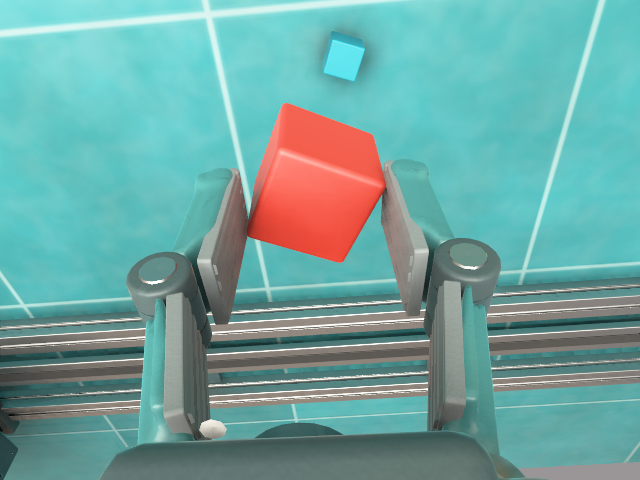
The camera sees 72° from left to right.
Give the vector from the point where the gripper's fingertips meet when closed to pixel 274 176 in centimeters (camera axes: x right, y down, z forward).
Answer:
(-1.1, -1.3, -0.7)

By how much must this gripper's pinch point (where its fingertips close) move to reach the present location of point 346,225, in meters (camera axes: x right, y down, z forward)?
(0.010, 0.001, 0.005)

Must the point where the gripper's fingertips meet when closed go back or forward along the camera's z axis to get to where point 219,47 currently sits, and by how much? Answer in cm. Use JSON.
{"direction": "forward", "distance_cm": 33.7}

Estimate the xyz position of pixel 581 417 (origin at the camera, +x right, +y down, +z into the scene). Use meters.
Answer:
(0.574, 0.390, 0.972)

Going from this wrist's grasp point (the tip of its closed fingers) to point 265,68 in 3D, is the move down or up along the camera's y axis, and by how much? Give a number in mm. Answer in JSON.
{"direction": "up", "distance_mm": 183}

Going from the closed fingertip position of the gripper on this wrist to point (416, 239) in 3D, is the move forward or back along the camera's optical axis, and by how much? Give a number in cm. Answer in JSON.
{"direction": "back", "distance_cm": 2.8}

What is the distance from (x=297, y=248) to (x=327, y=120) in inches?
1.78

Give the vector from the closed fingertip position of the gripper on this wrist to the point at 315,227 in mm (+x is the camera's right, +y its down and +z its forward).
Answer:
(0, 2, 6)

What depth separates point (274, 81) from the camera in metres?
0.497

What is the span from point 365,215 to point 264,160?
0.137 feet

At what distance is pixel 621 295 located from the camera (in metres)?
0.674

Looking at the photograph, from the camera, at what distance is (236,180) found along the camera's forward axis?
137 millimetres

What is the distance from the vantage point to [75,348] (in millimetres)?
726

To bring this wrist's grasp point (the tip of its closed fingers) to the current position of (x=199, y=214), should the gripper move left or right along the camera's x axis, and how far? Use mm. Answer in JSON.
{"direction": "left", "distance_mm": 31}

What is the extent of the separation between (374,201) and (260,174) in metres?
0.043

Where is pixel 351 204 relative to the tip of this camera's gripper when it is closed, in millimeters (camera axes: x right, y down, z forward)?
(12, -5, 0)

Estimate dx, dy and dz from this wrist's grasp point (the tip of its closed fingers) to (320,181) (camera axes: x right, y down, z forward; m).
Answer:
(0.002, -0.011, -0.005)

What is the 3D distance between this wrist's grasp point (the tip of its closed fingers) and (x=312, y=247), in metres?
0.014

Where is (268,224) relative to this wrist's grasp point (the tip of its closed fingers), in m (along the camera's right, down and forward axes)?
(-0.014, 0.001, 0.004)

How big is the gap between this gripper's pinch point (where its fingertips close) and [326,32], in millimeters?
392
